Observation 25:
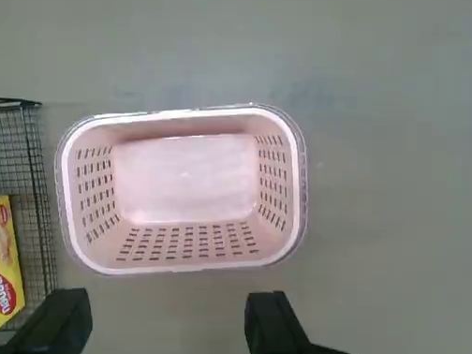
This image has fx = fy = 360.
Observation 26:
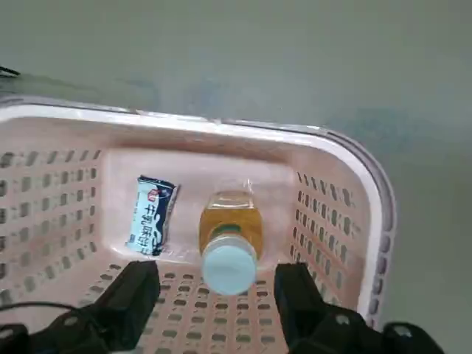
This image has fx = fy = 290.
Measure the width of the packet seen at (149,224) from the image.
about 1.6 inches
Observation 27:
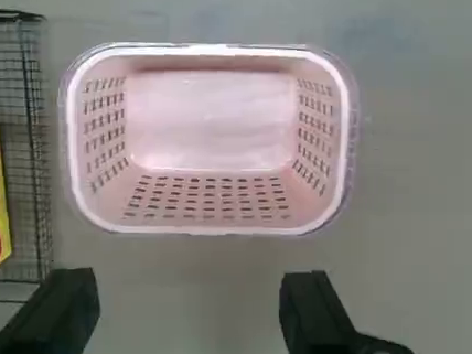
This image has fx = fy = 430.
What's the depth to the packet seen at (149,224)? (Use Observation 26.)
about 13.1 inches
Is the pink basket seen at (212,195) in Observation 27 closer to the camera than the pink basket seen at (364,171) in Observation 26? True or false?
false
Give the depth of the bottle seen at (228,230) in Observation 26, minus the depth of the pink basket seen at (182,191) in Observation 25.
-14.9 inches
